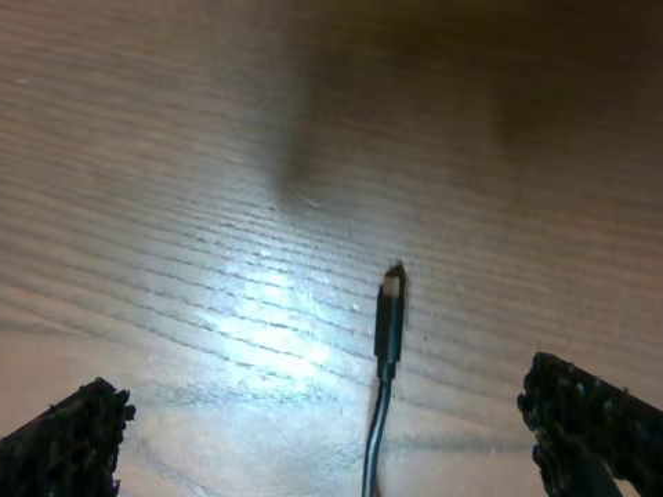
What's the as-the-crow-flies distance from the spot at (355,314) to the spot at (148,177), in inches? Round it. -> Best guess: 4 in.
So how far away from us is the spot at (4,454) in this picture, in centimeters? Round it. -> Roughly 6 cm from the viewpoint.
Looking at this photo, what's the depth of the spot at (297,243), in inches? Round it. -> Approximately 6 in.
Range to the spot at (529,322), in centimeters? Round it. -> Close to 16 cm.
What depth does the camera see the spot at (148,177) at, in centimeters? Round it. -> I'd say 16 cm.
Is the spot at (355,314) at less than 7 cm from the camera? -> No.
